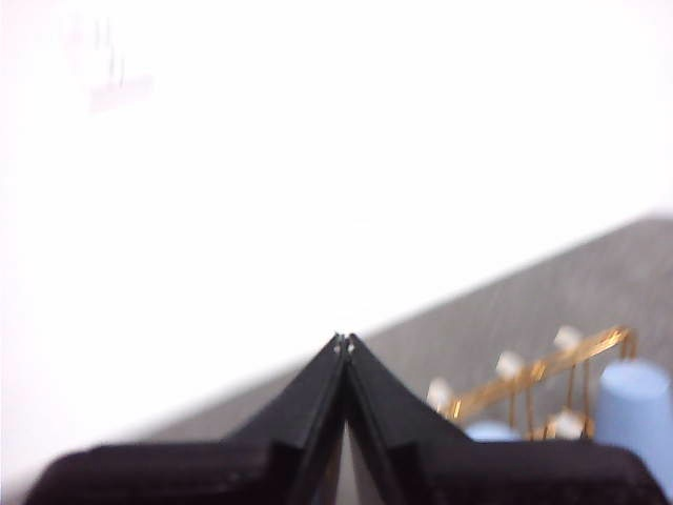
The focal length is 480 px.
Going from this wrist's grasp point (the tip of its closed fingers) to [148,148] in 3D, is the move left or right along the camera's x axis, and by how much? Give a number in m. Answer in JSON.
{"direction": "left", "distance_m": 0.270}

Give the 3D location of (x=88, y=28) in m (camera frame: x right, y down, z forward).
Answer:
(-0.318, -0.280, 0.597)

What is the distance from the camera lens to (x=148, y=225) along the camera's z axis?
0.686 m

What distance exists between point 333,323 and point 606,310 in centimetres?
46.2

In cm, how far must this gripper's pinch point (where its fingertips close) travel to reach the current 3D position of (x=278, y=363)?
72.3

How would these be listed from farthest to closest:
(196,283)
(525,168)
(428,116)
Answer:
1. (525,168)
2. (428,116)
3. (196,283)

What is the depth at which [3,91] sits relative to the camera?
22.83 inches

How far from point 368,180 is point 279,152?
0.161 metres

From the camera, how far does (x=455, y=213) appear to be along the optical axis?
35.07 inches

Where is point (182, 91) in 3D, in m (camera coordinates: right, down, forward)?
(-0.222, -0.223, 0.659)

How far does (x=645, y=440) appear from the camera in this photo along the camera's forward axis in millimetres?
448

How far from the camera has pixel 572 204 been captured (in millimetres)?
998

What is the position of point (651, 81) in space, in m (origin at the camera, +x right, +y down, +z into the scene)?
(0.629, -0.352, 0.981)

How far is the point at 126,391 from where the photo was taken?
0.738 m

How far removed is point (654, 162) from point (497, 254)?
0.438 m

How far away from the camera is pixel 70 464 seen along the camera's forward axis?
55 mm

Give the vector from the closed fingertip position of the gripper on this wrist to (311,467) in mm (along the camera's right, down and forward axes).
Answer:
(-5, 10, -51)

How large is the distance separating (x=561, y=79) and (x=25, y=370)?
1006mm

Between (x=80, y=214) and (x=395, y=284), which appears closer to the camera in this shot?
(x=80, y=214)

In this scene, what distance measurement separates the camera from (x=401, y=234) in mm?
856

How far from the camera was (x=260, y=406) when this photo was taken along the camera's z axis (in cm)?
76.5

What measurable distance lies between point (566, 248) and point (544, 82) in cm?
34.7

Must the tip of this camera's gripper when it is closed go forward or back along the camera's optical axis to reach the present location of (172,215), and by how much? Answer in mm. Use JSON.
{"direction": "forward", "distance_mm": 562}

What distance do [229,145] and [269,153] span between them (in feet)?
0.199

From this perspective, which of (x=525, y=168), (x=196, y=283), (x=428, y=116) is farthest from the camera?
(x=525, y=168)

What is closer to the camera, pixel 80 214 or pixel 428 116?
pixel 80 214

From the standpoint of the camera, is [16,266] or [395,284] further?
[395,284]
